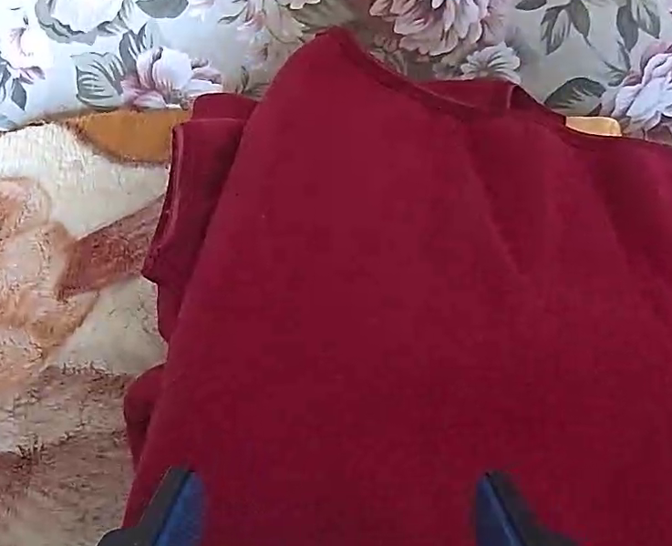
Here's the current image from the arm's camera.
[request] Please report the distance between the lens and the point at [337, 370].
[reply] 15.8 centimeters
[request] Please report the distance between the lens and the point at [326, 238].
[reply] 18.4 centimeters
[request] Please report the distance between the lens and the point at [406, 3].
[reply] 26.2 centimeters
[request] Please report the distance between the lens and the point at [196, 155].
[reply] 19.9 centimeters
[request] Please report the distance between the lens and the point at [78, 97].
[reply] 30.0 centimeters
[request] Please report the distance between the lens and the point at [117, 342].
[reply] 19.9 centimeters
